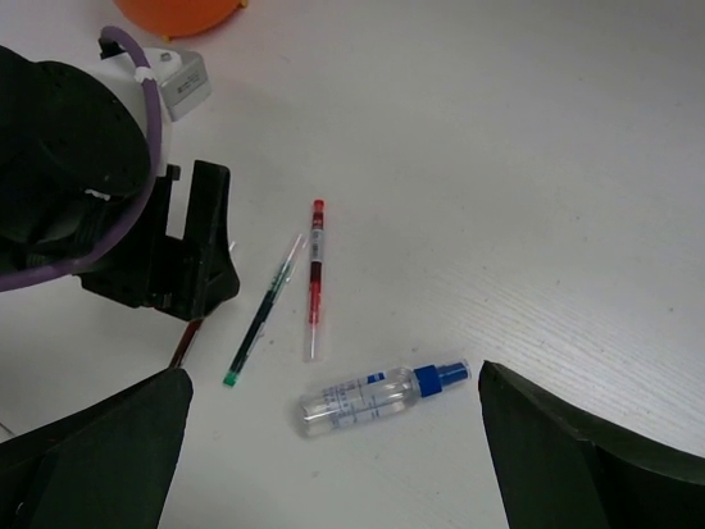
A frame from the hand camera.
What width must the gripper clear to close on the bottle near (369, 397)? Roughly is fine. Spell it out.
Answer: Thirty-two millimetres.
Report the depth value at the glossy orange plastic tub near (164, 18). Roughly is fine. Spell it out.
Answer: Four hundred eighty-two millimetres.
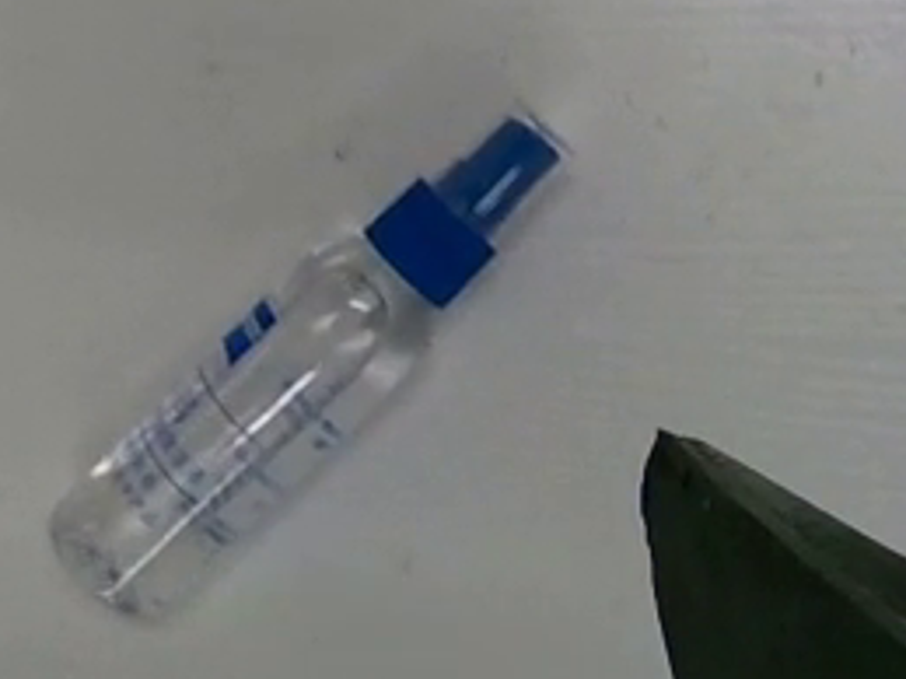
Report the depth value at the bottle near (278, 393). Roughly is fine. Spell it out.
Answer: Two hundred seventy millimetres.
